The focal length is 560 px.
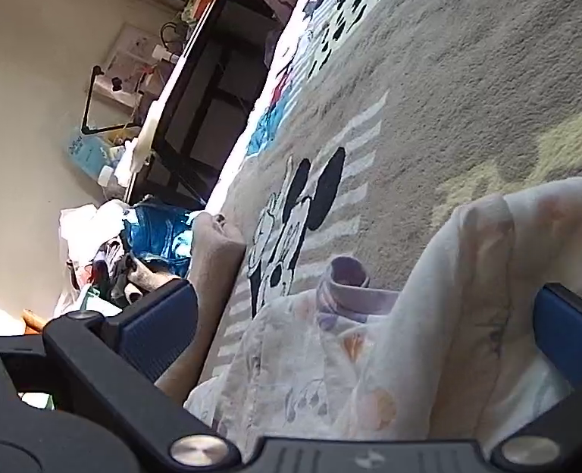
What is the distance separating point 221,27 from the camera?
2263 millimetres

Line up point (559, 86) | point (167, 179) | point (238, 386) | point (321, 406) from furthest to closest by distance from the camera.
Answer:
point (167, 179), point (238, 386), point (321, 406), point (559, 86)

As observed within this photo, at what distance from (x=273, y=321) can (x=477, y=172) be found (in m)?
0.16

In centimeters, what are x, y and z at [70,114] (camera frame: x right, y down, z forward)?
(-86.9, -44.5, 204.5)

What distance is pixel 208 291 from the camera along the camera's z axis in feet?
2.09

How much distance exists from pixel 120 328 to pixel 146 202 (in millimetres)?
1567

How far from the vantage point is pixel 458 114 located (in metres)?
0.27

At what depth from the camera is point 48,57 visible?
81.41 inches

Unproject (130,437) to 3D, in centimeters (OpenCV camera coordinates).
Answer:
(-2.0, 2.5, 6.5)

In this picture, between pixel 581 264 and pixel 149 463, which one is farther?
pixel 581 264

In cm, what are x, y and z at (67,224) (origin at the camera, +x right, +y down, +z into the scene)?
(-69.7, -1.9, 167.0)

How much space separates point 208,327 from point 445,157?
1.408 feet

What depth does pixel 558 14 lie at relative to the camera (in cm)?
20.7

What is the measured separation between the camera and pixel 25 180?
193.0 centimetres

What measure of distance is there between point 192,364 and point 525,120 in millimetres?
519

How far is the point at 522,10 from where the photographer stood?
23.6 cm

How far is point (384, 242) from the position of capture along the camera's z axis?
299 millimetres

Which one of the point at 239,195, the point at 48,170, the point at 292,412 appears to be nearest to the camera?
the point at 292,412

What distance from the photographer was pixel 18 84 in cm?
199.8

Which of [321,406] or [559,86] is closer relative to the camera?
[559,86]

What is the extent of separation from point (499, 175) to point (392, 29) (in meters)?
0.24

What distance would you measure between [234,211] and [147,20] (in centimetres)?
178.0

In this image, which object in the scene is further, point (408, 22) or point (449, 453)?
point (408, 22)
